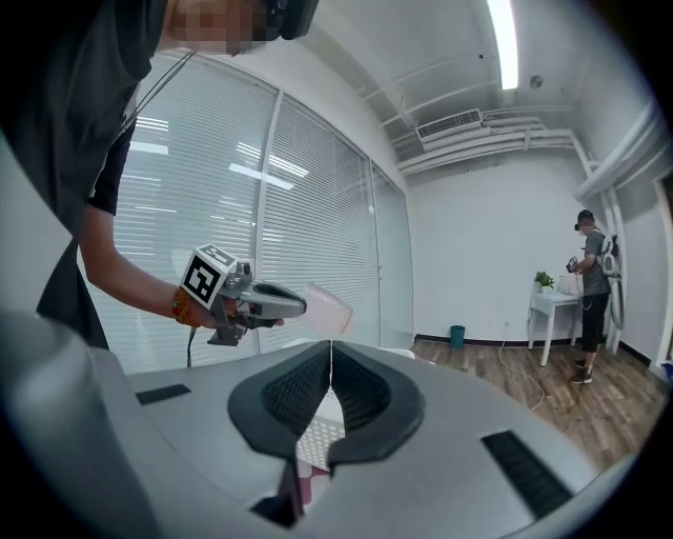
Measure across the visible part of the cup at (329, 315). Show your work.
Actual size: about 8.6 cm
Endpoints: (306, 301), (347, 326)
Size in the image = sqrt((347 - 306)^2 + (326 - 301)^2) = 48 px
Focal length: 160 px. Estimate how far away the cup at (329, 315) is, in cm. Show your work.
Distance from the camera = focal length * actual size / size in the image = 160 * 8.6 / 48 = 28.7 cm
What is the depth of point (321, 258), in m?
0.94
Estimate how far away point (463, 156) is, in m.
1.56
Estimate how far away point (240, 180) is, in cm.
60.5
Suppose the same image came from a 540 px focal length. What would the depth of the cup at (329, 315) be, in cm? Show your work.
Distance from the camera = focal length * actual size / size in the image = 540 * 8.6 / 48 = 96.8 cm
